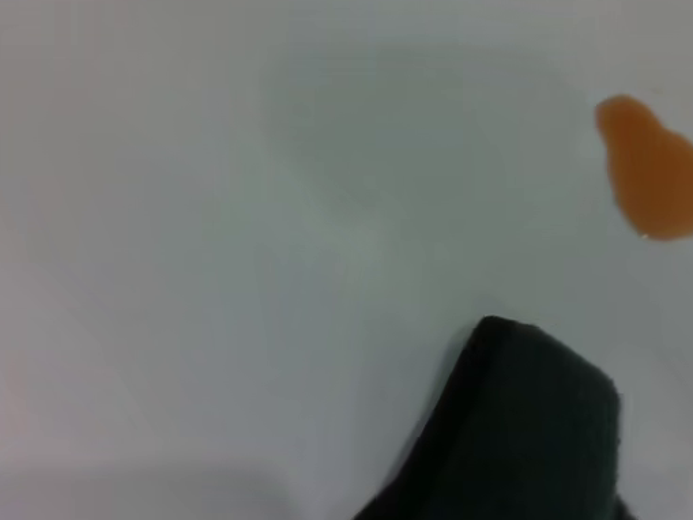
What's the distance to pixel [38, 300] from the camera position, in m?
~0.212 m

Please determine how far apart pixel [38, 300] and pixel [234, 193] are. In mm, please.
~59 mm

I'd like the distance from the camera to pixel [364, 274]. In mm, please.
~231 mm

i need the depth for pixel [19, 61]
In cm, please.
~24.2 cm

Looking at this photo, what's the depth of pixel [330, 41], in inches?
~10.5 in

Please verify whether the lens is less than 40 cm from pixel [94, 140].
Yes

